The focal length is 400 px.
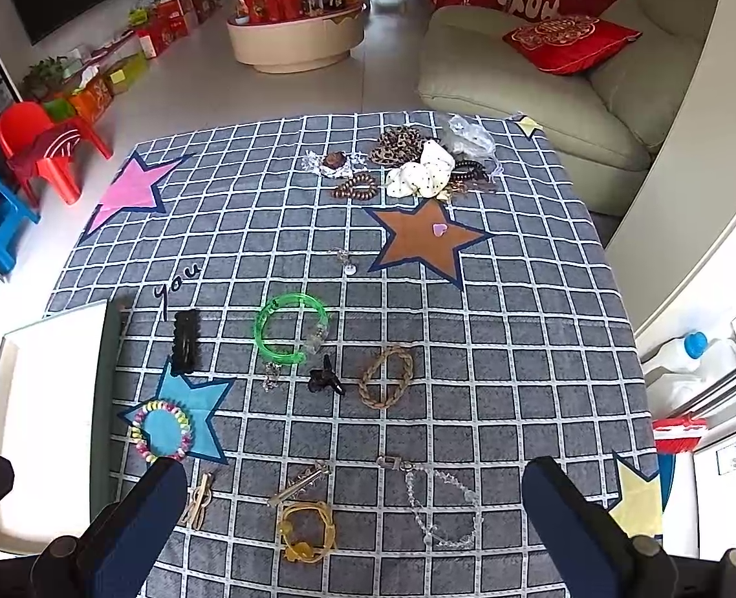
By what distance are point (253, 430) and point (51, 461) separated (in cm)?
25.6

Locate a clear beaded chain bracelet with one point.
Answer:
(442, 505)

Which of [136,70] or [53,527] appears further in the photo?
[136,70]

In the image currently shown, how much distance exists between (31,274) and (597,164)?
208.2 centimetres

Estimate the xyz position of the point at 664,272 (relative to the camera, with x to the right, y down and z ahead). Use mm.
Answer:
(621, -77, 665)

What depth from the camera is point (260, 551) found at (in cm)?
27.9

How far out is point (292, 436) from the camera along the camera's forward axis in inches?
13.36

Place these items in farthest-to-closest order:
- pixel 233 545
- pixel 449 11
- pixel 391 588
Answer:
pixel 449 11, pixel 233 545, pixel 391 588

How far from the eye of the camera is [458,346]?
38.6 cm

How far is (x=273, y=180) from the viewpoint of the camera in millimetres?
542

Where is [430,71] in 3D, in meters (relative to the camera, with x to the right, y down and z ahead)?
(0.164, -0.595, 0.904)

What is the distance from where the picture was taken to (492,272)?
43.8cm

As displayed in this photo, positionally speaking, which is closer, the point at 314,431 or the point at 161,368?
the point at 314,431

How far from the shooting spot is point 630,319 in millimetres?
793

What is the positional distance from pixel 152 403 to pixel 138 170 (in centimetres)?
46.2

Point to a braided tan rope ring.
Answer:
(387,374)

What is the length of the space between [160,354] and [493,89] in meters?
0.907

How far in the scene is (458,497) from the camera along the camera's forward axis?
0.304 metres

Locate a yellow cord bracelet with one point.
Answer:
(305, 529)

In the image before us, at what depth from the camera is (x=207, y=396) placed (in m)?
0.362
